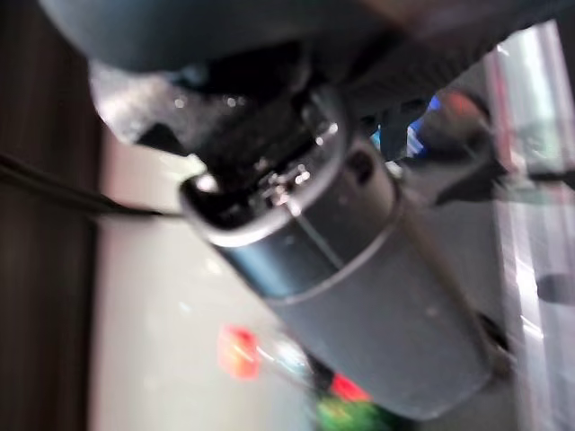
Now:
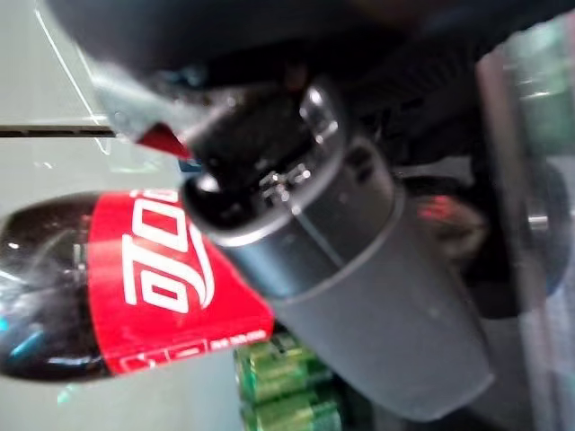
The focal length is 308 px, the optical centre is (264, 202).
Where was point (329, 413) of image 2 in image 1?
hidden
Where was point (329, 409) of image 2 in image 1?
hidden
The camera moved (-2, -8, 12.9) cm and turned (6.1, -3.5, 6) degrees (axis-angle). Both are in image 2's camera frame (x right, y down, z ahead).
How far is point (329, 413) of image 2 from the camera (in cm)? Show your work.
Match in image 1: hidden, so can't triangulate
Depth by eye ~ 30.2 cm
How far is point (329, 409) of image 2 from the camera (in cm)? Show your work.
Match in image 1: hidden, so can't triangulate
Depth by eye ~ 30.3 cm
